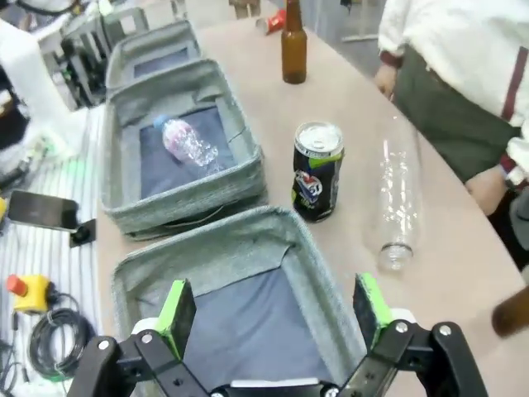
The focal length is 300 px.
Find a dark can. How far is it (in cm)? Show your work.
Position in the image: (316, 171)
Edges: (293, 170), (339, 174)
Size in the image = sqrt((339 - 293)^2 + (174 - 170)^2) = 46 px
Real size: about 5.4 cm
Distance = focal length * real size / size in the image = 300 * 5.4 / 46 = 35.2 cm
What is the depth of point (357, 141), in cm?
50.1
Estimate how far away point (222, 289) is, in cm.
35.6
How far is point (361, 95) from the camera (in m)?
0.584
